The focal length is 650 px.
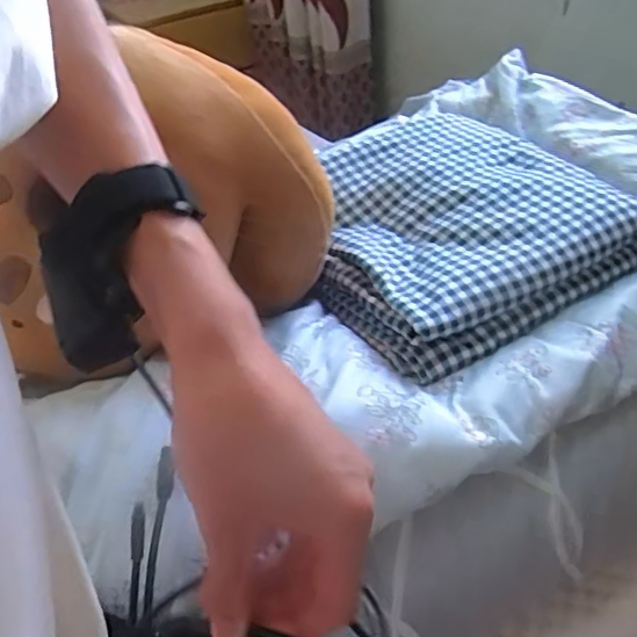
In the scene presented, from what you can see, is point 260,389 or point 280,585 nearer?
point 260,389

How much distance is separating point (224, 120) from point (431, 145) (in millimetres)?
304

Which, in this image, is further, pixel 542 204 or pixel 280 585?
pixel 542 204

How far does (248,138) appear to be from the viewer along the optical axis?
0.476 metres

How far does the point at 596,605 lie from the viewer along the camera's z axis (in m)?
0.542

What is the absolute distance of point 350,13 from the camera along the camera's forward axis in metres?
1.524

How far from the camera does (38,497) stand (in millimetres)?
288

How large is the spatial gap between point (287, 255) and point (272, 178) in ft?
0.221

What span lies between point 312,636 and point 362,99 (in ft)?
5.176

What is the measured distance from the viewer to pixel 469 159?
677 millimetres

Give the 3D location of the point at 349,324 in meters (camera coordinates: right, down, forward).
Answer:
(0.028, 0.005, 0.573)

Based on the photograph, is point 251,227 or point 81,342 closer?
point 81,342

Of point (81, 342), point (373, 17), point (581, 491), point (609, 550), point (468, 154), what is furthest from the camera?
point (373, 17)

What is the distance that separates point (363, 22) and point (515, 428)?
4.471 ft

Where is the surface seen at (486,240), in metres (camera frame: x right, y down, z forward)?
(0.148, -0.069, 0.570)

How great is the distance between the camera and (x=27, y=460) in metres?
0.285

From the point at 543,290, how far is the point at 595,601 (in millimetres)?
263

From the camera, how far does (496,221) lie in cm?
58.2

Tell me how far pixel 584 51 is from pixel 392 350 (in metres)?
1.038

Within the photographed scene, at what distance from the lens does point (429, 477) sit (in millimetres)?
436

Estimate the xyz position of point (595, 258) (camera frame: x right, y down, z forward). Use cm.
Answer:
(23.6, -5.1, 54.6)

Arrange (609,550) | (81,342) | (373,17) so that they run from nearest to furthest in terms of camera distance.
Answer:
(81,342), (609,550), (373,17)

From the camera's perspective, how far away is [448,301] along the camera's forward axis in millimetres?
511
